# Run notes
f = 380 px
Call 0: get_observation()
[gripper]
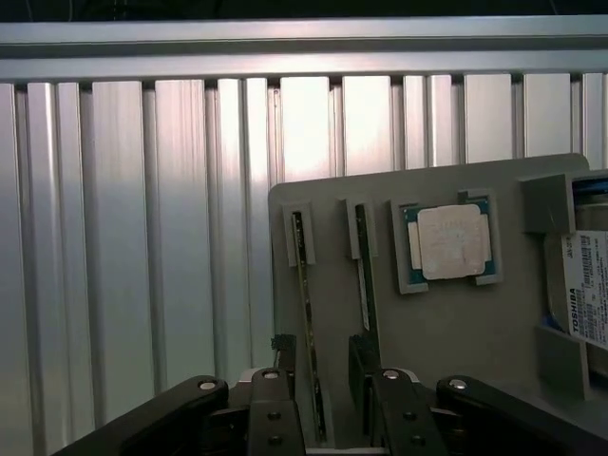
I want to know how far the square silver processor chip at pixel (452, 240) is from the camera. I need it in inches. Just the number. 8.7
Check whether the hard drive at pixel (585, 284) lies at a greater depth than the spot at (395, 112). No
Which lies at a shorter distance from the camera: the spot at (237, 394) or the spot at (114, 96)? spot at (237, 394)
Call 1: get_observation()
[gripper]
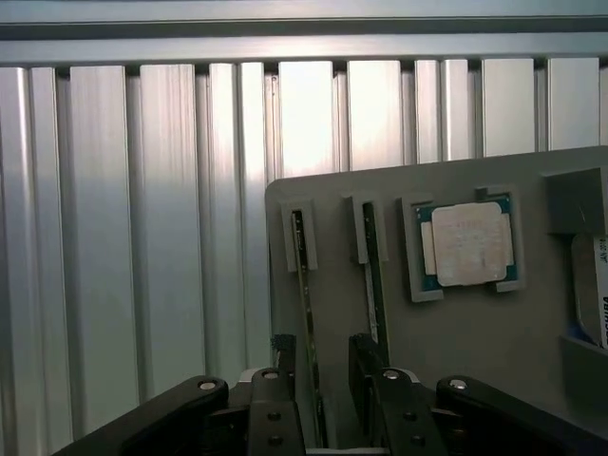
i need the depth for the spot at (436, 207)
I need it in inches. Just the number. 7.8
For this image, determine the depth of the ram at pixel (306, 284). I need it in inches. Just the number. 8.0
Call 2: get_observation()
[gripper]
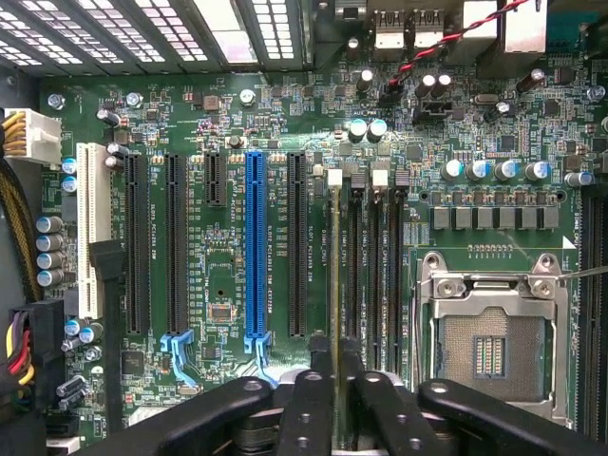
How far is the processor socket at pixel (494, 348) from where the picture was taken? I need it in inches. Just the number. 7.3
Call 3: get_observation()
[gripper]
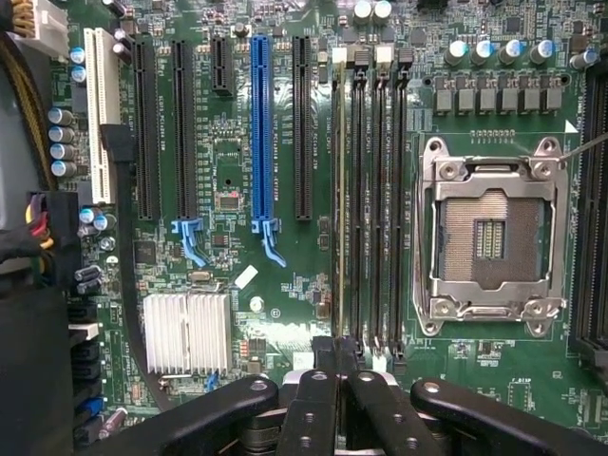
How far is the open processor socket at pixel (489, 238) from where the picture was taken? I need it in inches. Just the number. 7.6
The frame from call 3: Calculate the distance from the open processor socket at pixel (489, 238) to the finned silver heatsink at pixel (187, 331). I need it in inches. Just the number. 6.5
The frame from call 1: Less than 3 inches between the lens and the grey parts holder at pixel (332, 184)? No
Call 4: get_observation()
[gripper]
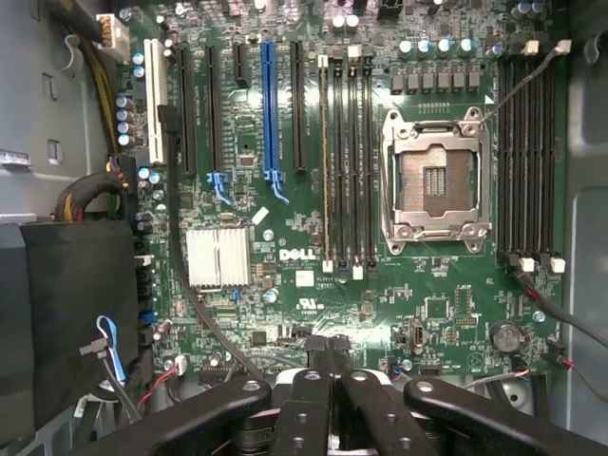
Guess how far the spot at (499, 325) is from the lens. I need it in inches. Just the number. 10.7
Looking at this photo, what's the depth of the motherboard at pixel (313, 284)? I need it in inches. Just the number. 11.1
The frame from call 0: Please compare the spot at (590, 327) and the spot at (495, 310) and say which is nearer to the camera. spot at (590, 327)
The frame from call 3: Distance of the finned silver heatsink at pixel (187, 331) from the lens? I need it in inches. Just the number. 7.9
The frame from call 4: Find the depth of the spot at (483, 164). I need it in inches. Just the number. 10.4
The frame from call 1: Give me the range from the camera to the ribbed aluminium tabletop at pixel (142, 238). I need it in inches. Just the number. 8.4
